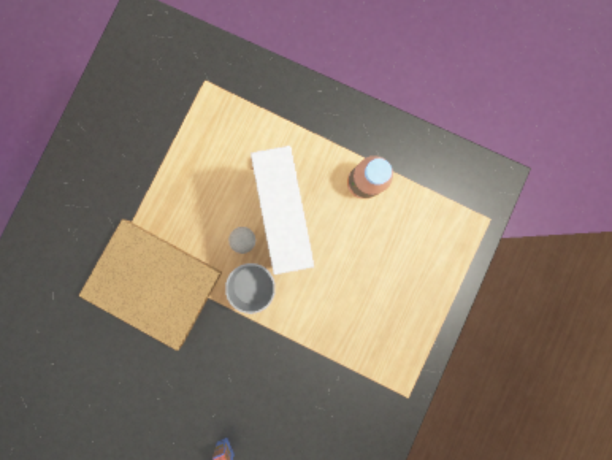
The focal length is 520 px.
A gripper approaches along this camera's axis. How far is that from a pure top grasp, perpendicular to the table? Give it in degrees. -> 5
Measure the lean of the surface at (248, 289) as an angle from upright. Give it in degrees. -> 90
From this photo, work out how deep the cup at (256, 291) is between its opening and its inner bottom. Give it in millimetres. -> 60
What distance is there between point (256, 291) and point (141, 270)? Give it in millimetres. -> 154
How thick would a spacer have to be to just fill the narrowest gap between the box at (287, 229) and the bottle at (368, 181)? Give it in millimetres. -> 83
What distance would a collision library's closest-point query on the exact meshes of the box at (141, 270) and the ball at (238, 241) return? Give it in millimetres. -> 34
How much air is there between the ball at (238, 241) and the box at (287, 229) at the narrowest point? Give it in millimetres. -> 16
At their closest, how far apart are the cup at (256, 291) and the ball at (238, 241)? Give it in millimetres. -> 15
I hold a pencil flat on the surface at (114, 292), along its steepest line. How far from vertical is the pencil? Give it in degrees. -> 90
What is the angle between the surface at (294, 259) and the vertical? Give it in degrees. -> 90
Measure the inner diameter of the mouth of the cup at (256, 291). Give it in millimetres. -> 57
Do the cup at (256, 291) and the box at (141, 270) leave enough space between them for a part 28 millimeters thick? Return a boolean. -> false
